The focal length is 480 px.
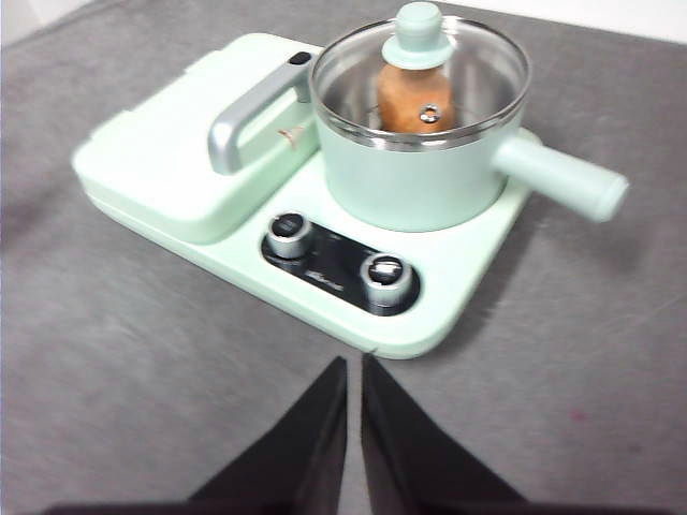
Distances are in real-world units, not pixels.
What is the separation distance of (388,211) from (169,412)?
0.220 metres

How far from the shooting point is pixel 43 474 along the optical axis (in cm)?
33.4

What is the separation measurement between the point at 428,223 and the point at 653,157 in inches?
11.18

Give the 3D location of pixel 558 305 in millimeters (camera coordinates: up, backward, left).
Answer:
(-40, -390, -166)

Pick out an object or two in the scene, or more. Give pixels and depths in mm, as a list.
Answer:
- orange-brown potato (407, 102): 351 mm
- lid (419, 48): 334 mm
- steamer (408, 182): 338 mm

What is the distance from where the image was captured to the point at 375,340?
0.321 m

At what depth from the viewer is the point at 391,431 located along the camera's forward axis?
8.4cm

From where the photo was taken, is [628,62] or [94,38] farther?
[94,38]

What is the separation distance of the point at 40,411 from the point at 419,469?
39.0cm

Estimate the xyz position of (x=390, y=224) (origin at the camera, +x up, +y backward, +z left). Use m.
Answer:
(0.024, -0.377, -0.030)

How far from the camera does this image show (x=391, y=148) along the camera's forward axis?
31.9cm

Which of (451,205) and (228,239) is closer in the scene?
(451,205)

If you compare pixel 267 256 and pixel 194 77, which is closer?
pixel 267 256

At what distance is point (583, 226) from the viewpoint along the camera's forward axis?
0.441m

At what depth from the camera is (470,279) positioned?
1.134ft

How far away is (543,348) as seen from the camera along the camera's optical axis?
0.367 meters

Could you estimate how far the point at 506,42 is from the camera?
0.366 metres

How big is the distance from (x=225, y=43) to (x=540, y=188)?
0.569 m
